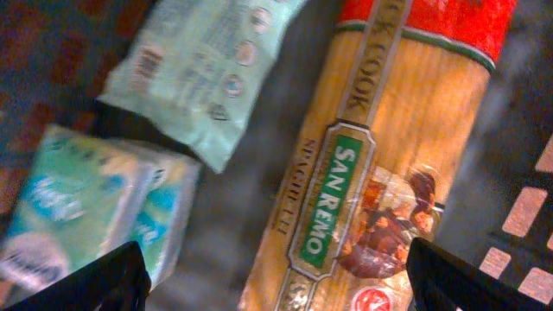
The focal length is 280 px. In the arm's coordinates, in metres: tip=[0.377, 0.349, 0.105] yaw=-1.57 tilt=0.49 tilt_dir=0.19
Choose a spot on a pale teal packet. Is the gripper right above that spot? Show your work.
Pale teal packet: at (83, 193)
Where the gripper would land: (288, 211)
Offset right in the image ≈ -0.098 m
Offset up in the image ≈ 0.015 m
Image right, in the arm's axes = (cos(yaw), sin(yaw)) = (cos(-1.57), sin(-1.57)) = (0.001, -1.000)
Image up, in the arm's axes = (-sin(yaw), cos(yaw)) = (1.000, 0.001)
Move = offset right * image right + offset up * image up = -0.098 * (0.001, -1.000) + 0.015 * (1.000, 0.001) = (0.015, 0.098) m
Target = tip + move = (0.377, 0.349) + (0.015, 0.098) = (0.392, 0.447) m
Length of the move = sqrt(0.015^2 + 0.098^2) = 0.099 m
Lined up (within 0.02 m)? 0.099 >= 0.02, so no
